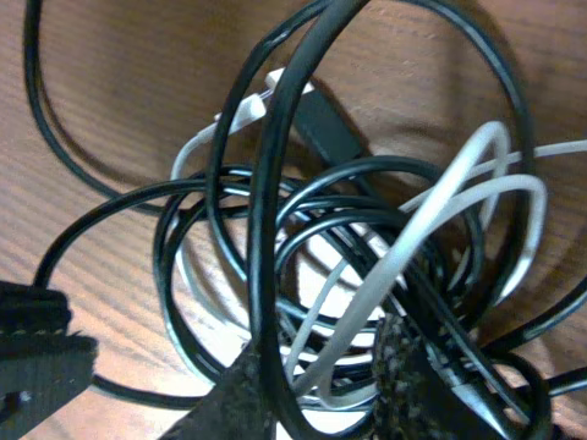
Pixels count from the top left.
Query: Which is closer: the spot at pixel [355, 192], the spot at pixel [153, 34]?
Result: the spot at pixel [355, 192]
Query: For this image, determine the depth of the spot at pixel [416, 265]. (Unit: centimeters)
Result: 11.3 cm
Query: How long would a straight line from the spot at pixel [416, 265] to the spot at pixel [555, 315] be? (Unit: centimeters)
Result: 5.0 cm
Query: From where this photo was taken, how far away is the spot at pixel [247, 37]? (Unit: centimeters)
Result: 14.5 cm
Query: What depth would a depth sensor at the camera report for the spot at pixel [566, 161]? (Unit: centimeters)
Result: 11.6 cm
